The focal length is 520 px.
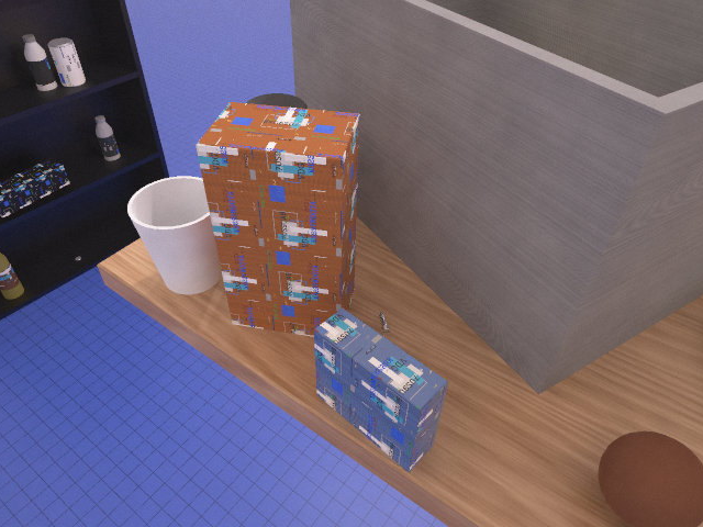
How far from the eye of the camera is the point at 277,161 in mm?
315

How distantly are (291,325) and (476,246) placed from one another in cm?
15.5

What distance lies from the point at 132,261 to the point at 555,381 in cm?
37.8

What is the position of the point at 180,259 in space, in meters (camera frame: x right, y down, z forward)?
(-0.138, -0.003, 0.418)

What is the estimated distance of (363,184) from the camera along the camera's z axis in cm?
50.6

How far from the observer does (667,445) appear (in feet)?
0.98

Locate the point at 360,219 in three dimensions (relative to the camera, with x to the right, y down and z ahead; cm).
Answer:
(1.0, -4.6, 53.6)

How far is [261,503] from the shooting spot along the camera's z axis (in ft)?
3.98

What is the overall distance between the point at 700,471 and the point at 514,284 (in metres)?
0.15

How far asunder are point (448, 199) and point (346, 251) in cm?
8.9

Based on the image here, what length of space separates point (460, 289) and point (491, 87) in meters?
0.17

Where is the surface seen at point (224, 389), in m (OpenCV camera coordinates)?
(-0.352, 0.349, 1.442)

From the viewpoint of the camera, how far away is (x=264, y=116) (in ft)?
1.13

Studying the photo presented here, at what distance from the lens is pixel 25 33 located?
1478 mm

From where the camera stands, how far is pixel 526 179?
323 mm

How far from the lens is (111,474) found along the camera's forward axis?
1.25 metres

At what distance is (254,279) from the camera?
1.273 feet

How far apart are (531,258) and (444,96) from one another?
0.410ft
